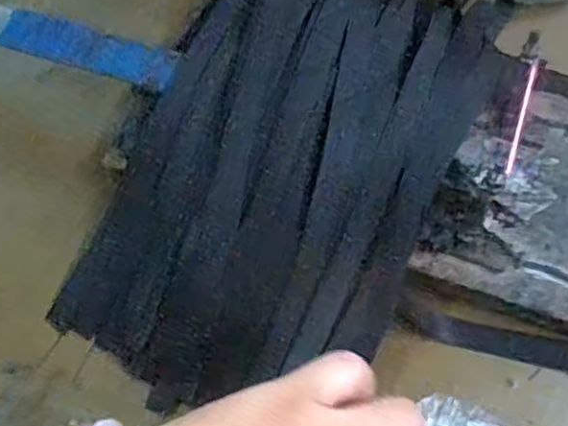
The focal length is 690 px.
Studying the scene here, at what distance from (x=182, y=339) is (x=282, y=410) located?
0.556ft

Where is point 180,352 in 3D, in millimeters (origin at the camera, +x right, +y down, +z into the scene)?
(-58, 78, 384)

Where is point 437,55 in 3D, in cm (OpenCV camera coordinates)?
(8.7, -8.9, 38.8)

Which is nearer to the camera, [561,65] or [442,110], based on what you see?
[442,110]

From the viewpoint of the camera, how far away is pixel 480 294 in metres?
0.38

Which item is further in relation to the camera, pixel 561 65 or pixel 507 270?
pixel 561 65

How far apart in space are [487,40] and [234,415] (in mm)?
284

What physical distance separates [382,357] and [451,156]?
0.12 m

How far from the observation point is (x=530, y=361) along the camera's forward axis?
0.38m

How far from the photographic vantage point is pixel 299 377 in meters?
0.23

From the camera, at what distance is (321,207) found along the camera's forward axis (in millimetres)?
370

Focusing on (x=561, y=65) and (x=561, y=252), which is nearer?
(x=561, y=252)

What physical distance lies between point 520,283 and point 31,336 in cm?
28.9

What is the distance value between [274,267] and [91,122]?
8.08 inches

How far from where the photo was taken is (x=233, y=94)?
1.306 ft

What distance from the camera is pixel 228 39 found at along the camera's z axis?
0.41 meters

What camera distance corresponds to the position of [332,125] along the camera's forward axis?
1.212 feet

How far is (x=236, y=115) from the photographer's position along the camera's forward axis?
0.40 m

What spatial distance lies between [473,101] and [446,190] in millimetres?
53

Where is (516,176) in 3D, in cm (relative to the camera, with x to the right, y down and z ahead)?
(12.4, -2.0, 36.4)

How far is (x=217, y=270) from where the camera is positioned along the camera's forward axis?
388 mm
